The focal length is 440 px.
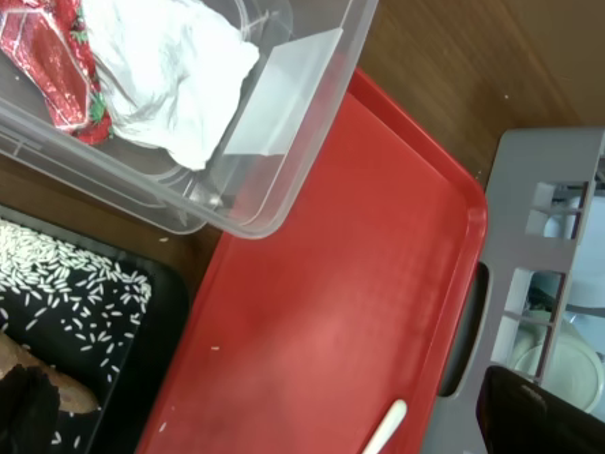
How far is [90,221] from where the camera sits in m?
0.253

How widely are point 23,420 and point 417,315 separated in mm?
411

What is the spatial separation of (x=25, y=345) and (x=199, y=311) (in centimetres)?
10.5

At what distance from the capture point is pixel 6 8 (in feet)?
0.667

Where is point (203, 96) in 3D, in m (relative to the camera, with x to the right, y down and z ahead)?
(-0.062, -0.081, 0.271)

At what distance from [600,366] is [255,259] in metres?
0.364

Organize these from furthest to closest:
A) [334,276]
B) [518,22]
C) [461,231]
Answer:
1. [518,22]
2. [461,231]
3. [334,276]

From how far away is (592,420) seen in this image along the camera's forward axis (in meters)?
0.072

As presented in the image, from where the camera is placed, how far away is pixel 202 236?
0.978 ft

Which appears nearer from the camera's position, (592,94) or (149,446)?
(149,446)

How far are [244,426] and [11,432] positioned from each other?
278 mm

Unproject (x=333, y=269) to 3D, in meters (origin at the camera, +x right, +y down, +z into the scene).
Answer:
(0.025, 0.036, 0.375)

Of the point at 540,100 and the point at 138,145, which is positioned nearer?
the point at 138,145

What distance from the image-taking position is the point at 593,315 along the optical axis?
57.2 cm

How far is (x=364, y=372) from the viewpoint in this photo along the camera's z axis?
408mm

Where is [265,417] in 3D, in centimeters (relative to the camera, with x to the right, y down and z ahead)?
(-3.0, 14.9, 34.1)

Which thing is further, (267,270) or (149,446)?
(267,270)

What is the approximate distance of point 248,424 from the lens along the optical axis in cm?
33.1

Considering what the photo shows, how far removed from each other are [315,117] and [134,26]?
11.8cm

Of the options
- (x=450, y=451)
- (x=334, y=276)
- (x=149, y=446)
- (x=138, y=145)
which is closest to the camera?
(x=138, y=145)

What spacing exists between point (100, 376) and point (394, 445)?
30.6cm

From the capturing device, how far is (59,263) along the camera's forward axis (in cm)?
24.0

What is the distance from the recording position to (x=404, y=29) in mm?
415
